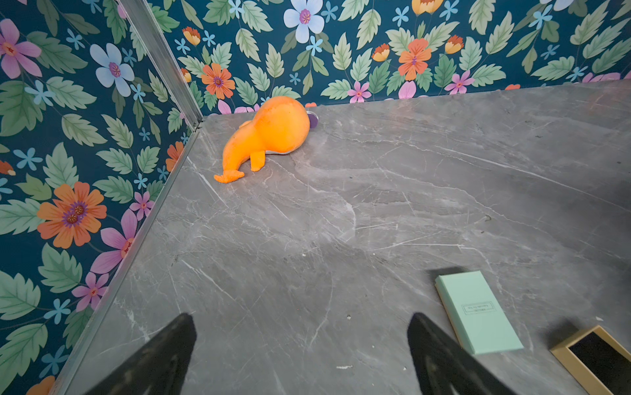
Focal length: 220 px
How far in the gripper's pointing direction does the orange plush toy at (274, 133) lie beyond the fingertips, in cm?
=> Close to 37.8 cm.
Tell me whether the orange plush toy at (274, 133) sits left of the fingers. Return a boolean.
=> true
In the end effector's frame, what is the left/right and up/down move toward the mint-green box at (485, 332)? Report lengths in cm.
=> Go 19.6 cm to the right and 14.3 cm down.
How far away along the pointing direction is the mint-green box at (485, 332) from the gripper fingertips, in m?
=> Around 0.091 m to go.
